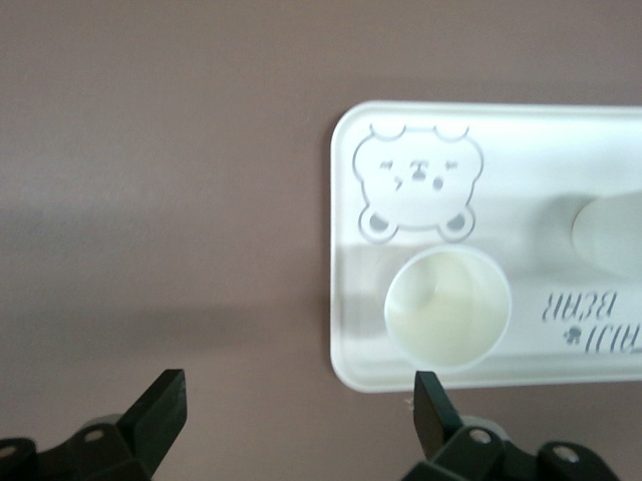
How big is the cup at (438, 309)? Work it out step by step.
Real size ≈ 9.4 cm
Endpoints: (384, 309), (511, 309)
Size in pixels = 511 − 384 = 127 px
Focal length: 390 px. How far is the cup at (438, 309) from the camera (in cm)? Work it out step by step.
Depth = focal length × real size ÷ size in pixels = 390 × 9.4 ÷ 127 = 28.9 cm
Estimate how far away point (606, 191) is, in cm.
31.4
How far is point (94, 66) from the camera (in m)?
0.274
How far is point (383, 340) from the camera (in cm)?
31.0
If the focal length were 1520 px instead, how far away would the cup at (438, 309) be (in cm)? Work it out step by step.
Depth = focal length × real size ÷ size in pixels = 1520 × 9.4 ÷ 127 = 112.5 cm
